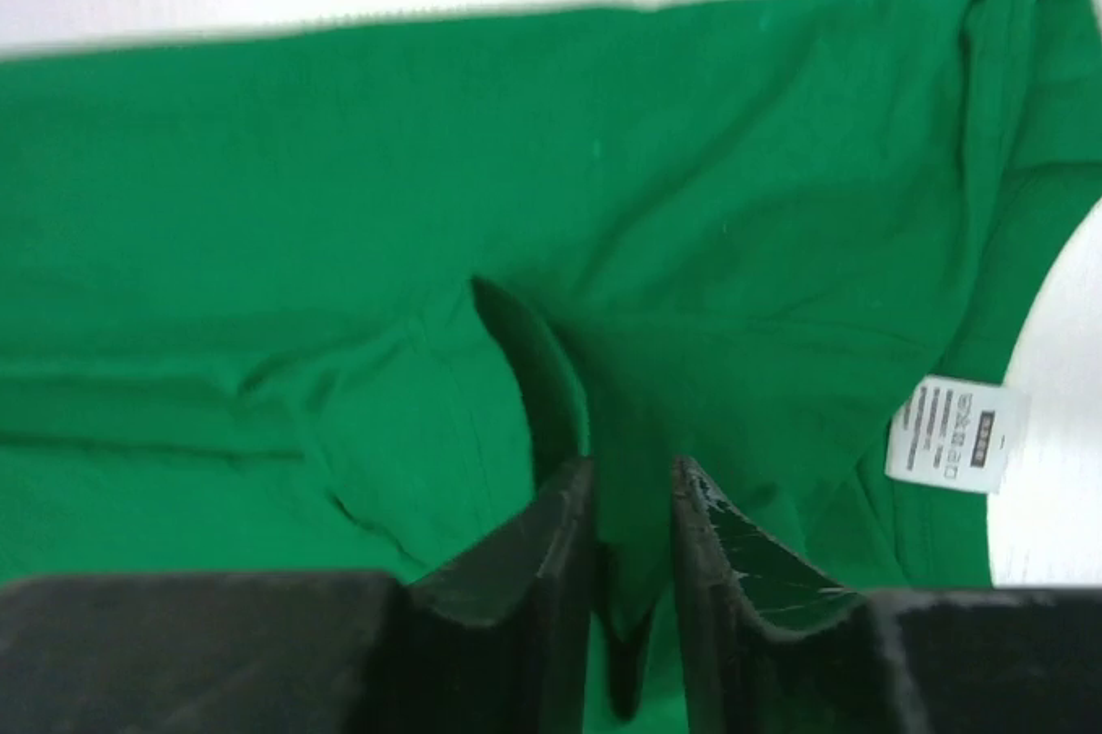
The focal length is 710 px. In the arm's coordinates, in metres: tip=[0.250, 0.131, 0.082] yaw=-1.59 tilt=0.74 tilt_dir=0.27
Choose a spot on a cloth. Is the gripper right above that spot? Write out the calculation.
Cloth: at (374, 263)
Going straight down, the gripper lands at: (691, 416)
Error right in the image ≈ -0.102 m
Error up in the image ≈ 0.046 m
Image right, in the arm's axes = (cos(yaw), sin(yaw)) = (cos(-1.59), sin(-1.59)) = (-0.019, -1.000)
Image up, in the arm's axes = (-sin(yaw), cos(yaw)) = (1.000, -0.019)
Move = error right × image right + error up × image up = -0.102 × (-0.019, -1.000) + 0.046 × (1.000, -0.019) = (0.048, 0.101) m
Goal = tip + move = (0.250, 0.131) + (0.048, 0.101) = (0.298, 0.232) m
Length of the move = √(0.048² + 0.101²) = 0.112 m
Lined up (within 0.02 m)? 0.112 ≥ 0.02, so no
